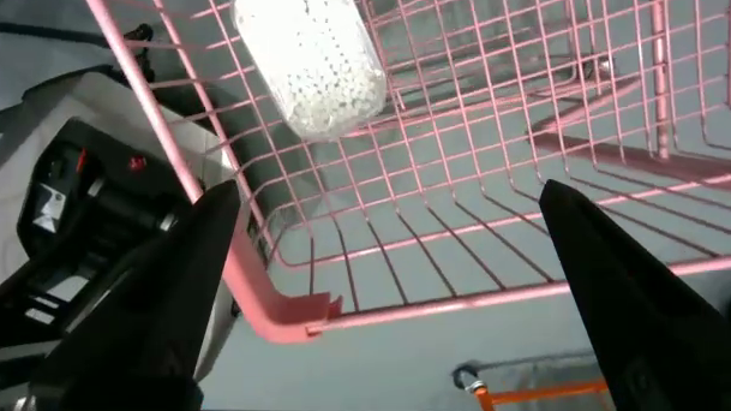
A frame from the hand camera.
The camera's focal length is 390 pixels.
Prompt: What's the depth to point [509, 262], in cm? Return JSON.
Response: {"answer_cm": 100.8}

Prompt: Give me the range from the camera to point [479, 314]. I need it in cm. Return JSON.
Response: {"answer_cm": 106.2}

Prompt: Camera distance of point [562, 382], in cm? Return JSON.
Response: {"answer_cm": 120.6}

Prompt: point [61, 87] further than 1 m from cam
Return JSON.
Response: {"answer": false}

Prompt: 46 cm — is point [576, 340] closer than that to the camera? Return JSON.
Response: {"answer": false}

